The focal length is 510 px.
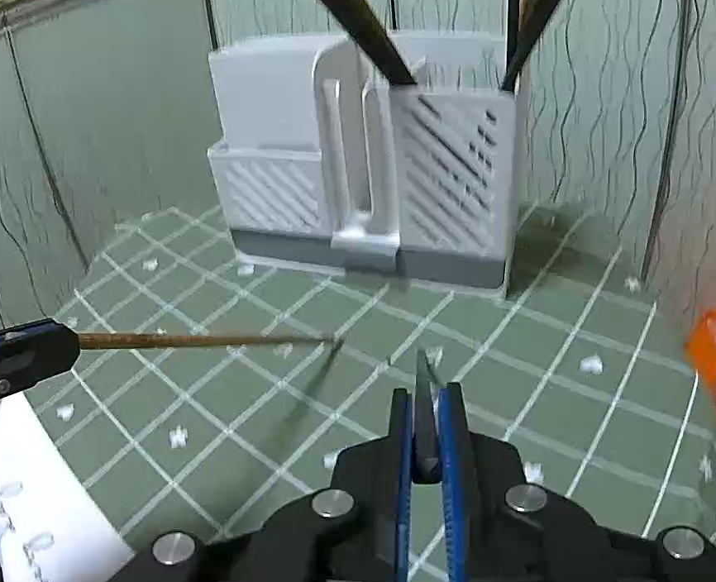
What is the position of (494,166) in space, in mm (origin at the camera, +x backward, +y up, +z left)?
(-312, 80, -86)

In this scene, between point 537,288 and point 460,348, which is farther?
point 537,288

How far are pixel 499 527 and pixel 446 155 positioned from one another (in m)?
0.278

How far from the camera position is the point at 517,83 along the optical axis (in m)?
0.272

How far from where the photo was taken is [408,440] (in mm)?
103

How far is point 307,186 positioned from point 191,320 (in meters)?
0.146

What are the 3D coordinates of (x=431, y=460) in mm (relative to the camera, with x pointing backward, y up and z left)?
(-109, -38, -16)

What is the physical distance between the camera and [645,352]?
314mm

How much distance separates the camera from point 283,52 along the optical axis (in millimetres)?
340

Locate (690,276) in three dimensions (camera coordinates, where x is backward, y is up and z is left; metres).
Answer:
(-0.685, 0.022, -0.526)

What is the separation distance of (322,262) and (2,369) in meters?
0.297

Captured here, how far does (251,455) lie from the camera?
0.298 m

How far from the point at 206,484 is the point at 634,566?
26.8 centimetres

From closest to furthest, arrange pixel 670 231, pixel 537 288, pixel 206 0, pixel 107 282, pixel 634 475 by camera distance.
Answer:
pixel 634 475, pixel 537 288, pixel 107 282, pixel 670 231, pixel 206 0

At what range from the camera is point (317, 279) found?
0.427 metres

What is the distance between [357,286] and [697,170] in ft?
1.764

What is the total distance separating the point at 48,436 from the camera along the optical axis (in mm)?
321

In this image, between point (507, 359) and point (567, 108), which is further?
point (567, 108)

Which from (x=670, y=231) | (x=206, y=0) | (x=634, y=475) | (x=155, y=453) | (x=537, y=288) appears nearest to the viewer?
(x=634, y=475)

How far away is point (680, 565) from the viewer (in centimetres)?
5.6

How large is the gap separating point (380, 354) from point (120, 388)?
200mm

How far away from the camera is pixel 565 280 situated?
388 mm

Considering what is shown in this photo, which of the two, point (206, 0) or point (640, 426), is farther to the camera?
point (206, 0)
